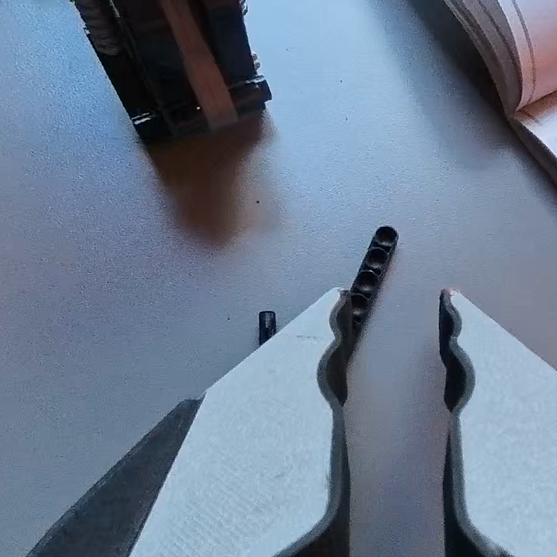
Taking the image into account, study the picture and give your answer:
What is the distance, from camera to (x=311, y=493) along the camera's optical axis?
2.92 inches

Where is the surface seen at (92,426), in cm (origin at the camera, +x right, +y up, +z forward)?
(-4.6, -4.0, 15.0)

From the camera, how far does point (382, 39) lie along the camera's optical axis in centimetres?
19.5

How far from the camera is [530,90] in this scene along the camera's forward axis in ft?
0.55

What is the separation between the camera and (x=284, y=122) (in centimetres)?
18.4

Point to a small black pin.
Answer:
(268, 322)

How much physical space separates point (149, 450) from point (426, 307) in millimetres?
95

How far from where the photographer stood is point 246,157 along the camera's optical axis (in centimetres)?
18.0

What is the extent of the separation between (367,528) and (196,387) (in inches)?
2.35

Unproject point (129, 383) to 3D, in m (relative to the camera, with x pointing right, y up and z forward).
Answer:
(-0.038, -0.029, 0.154)

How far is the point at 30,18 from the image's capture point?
0.666ft

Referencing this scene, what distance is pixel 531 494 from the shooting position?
0.07m

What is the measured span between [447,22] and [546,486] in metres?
0.18

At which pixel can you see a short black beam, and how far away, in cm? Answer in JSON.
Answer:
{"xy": [375, 261], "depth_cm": 16.1}

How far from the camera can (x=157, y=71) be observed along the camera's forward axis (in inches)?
5.57
